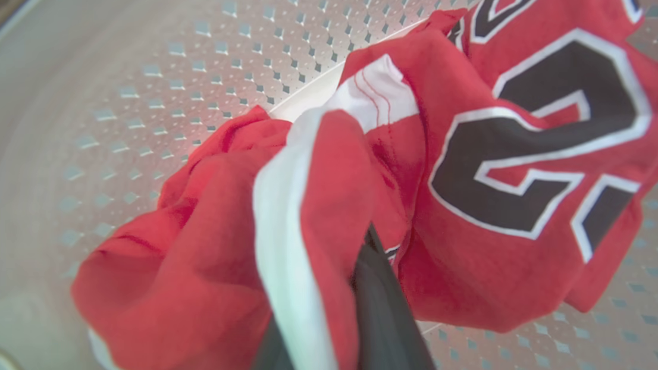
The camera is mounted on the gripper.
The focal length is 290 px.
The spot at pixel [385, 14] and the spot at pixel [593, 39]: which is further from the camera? The spot at pixel [385, 14]
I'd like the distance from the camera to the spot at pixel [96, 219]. Approximately 11.7 centimetres
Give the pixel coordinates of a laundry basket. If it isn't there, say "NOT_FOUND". [147, 71]
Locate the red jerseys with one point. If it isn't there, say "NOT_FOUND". [503, 178]
